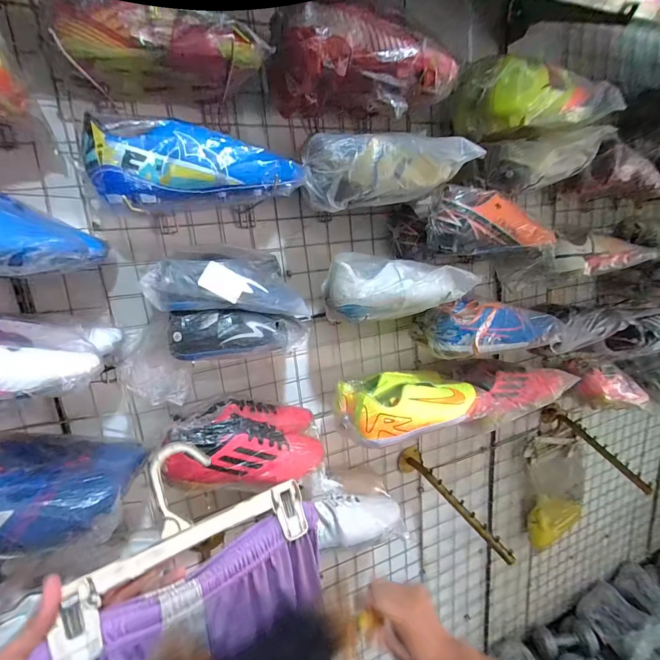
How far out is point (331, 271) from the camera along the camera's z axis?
57.6cm

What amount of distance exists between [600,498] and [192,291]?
5.172 ft

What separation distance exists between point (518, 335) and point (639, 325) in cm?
38.7

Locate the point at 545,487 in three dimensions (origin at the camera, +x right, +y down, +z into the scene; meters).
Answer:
(0.656, 0.479, 1.059)

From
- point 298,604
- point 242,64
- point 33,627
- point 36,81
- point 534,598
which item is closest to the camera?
point 33,627

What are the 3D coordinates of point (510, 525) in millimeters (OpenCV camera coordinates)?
(573, 620, 1104)

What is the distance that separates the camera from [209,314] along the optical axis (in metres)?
0.478

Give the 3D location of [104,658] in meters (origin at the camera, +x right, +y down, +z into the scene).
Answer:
(-0.188, 0.274, 0.289)

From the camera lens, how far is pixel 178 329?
47.0cm

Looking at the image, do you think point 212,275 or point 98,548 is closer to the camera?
point 212,275

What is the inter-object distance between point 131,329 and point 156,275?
17.3 centimetres

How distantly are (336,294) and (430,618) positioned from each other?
438 mm

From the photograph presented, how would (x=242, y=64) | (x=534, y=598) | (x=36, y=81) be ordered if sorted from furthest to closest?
(x=534, y=598)
(x=36, y=81)
(x=242, y=64)

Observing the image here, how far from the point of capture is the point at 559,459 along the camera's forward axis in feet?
3.529

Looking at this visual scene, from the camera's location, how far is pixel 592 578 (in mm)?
1334

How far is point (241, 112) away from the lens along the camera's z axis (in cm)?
59.2

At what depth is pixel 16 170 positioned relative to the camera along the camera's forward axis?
1.608 feet

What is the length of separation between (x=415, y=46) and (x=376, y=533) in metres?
0.773

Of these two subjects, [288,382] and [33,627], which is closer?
[33,627]

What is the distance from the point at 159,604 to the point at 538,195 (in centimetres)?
103.4

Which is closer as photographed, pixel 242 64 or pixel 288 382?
pixel 242 64

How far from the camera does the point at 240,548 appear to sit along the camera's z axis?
0.371 meters

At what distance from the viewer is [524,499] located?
1080 millimetres
